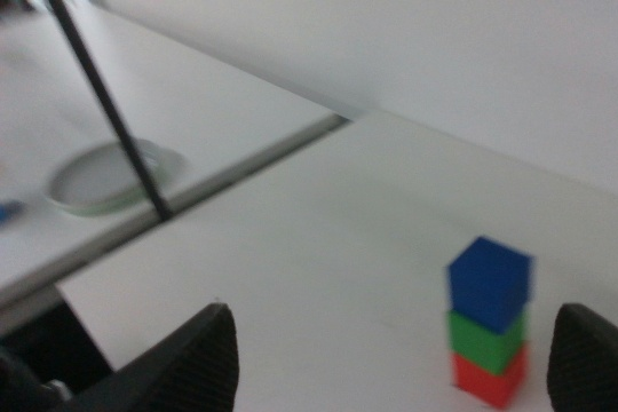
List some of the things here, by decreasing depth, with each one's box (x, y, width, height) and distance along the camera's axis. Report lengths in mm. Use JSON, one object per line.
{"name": "white plate", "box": [46, 140, 119, 75], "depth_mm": 840}
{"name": "red cube", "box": [452, 343, 76, 66], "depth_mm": 461}
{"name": "green cube", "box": [447, 310, 78, 65], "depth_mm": 433}
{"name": "blue object", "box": [447, 237, 85, 97], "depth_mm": 399}

